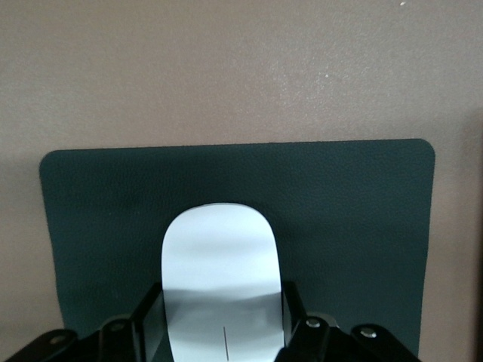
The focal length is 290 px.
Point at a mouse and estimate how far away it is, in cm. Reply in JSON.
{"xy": [222, 283], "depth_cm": 15.0}
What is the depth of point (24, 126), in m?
0.14
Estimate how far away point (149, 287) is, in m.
0.16
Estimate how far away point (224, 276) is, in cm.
15.0
